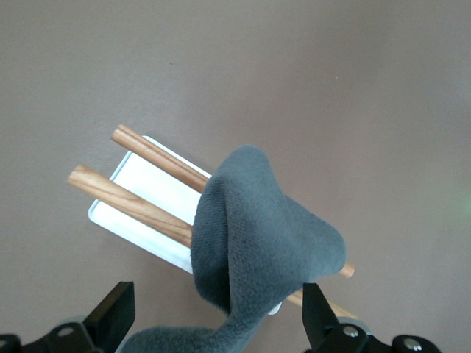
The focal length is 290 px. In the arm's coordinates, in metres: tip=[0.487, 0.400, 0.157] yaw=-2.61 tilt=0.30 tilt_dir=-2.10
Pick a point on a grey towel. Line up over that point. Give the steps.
Grey towel: at (259, 245)
Going straight down, the gripper lands at: (219, 287)
Error right in the picture ≈ 0.014 m
Error up in the picture ≈ 0.028 m
Picture right, in the arm's axes = (cos(yaw), sin(yaw)) = (cos(-2.61), sin(-2.61)) = (-0.862, -0.507)
Picture up, in the arm's axes = (-sin(yaw), cos(yaw)) = (0.507, -0.862)
Move = error right × picture right + error up × picture up = 0.014 × (-0.862, -0.507) + 0.028 × (0.507, -0.862) = (0.002, -0.031) m
Target = tip + move = (0.487, 0.400) + (0.002, -0.031) = (0.489, 0.369) m
Distance to move = √(0.002² + (-0.031)²) = 0.031 m
Lined up already (within 0.02 m)? 0.031 ≥ 0.02, so no
